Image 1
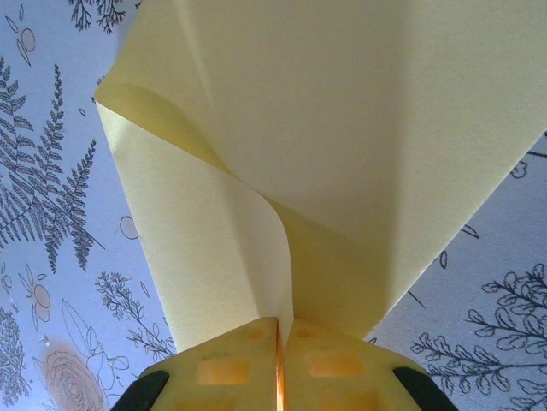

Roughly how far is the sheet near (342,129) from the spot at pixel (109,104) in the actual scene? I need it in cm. 7.4
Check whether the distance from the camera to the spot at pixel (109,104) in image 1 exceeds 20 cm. no
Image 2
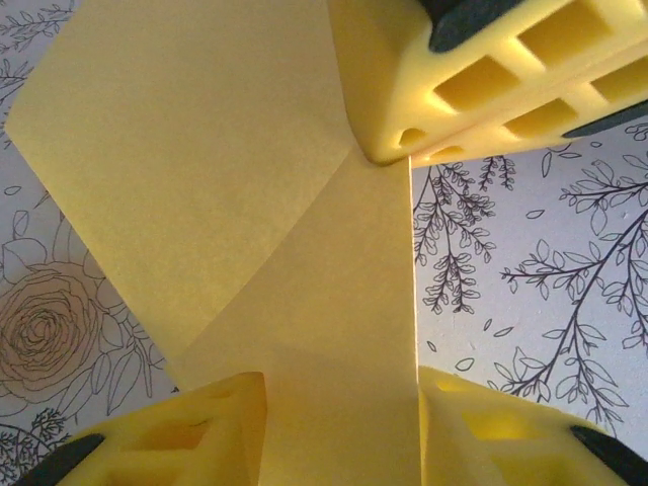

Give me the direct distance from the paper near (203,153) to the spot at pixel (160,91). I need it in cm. 2.6
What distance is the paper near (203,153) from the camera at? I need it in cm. 10.9
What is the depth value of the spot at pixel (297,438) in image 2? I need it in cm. 9.3
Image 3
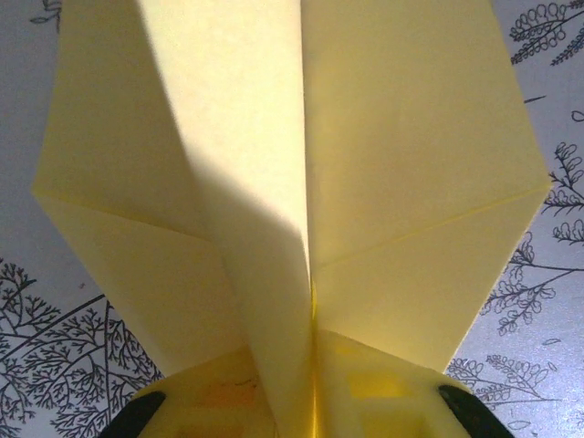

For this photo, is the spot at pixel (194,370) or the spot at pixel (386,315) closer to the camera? spot at pixel (194,370)
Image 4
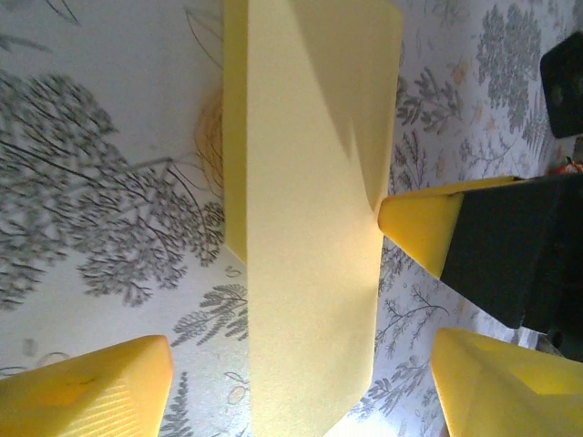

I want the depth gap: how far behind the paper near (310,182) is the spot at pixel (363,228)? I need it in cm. 3.1
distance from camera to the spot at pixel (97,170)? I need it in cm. 9.9
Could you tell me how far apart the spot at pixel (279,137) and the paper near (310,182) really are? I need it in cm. 2.2
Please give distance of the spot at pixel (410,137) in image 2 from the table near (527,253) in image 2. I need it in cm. 6.8
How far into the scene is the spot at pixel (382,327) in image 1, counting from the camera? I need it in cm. 8.1
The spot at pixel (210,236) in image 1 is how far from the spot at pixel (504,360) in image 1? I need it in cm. 7.6
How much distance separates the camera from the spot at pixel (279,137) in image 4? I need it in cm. 12.1
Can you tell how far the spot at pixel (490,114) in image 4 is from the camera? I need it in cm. 28.7
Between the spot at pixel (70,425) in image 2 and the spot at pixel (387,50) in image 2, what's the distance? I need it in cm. 12.7
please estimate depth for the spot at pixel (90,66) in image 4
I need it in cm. 9.4
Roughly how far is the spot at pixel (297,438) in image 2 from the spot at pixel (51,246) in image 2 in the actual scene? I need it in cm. 10.4
